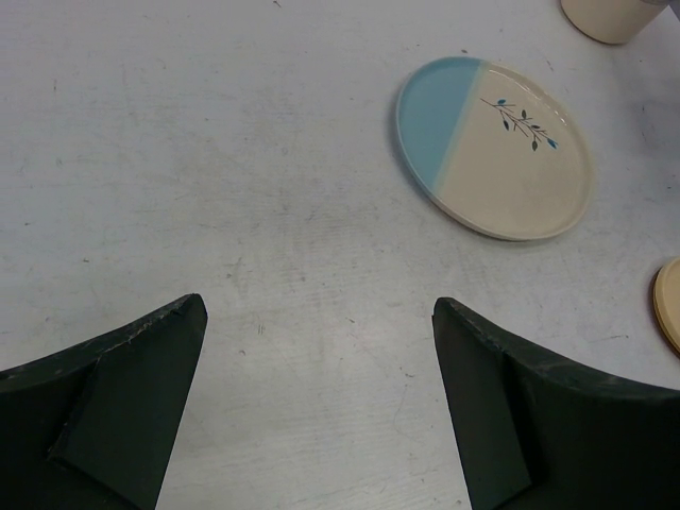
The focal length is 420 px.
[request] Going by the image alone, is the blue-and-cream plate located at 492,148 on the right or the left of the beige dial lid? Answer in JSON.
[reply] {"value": "left"}
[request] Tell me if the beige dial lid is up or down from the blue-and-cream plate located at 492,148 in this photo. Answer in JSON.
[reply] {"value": "down"}
